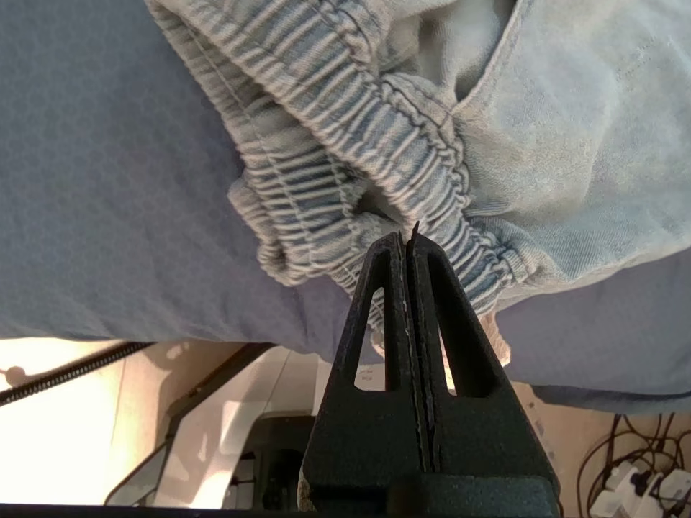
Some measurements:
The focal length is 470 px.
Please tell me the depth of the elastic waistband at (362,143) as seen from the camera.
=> 18.3 centimeters
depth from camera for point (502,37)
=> 21.1 centimeters
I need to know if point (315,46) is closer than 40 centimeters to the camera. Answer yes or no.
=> yes
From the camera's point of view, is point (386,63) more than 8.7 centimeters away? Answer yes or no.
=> yes
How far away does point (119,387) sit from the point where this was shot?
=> 78.5 centimeters
